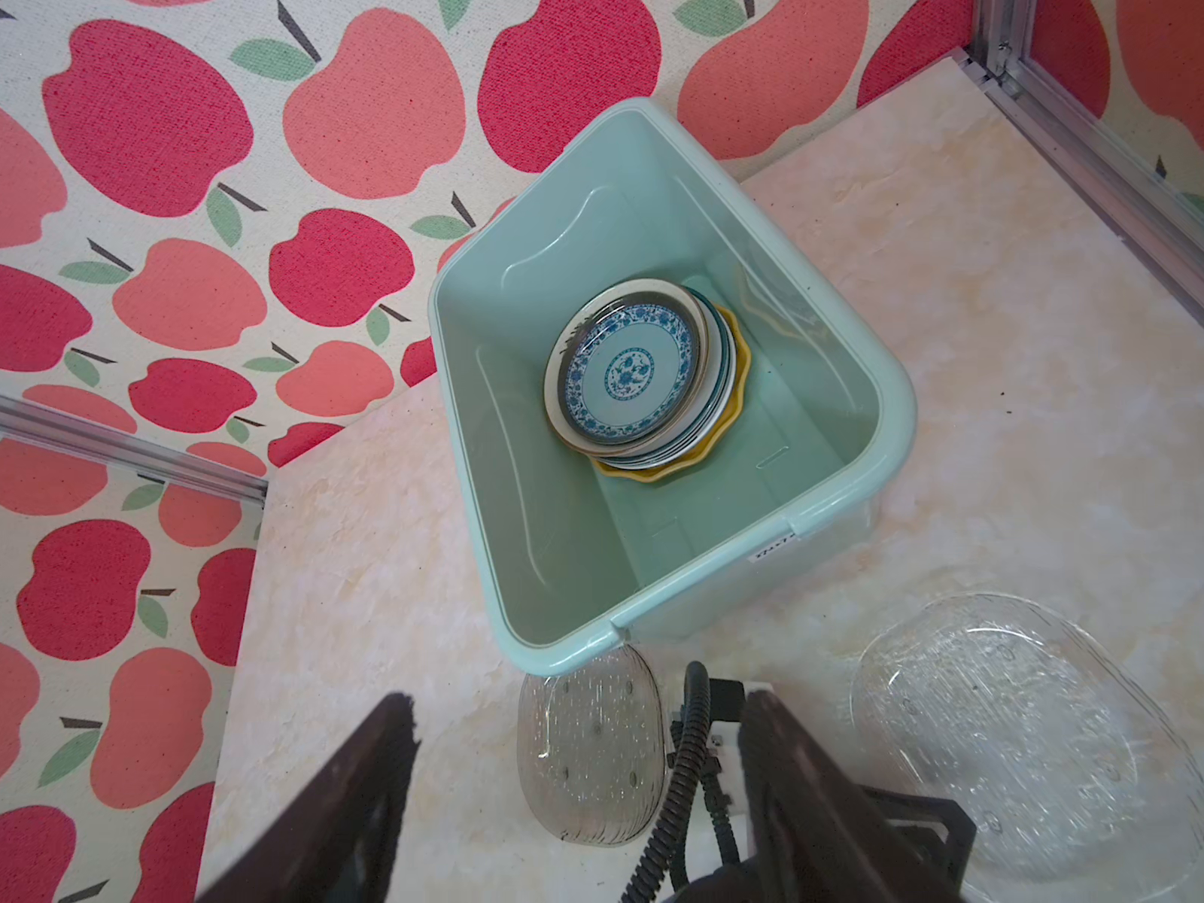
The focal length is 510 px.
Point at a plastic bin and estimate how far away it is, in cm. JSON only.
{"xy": [610, 562], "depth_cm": 44.7}
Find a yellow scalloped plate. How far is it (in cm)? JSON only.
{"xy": [700, 449], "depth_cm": 45.3}
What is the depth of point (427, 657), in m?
0.577
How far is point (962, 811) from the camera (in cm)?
28.1
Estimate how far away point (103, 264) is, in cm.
57.3
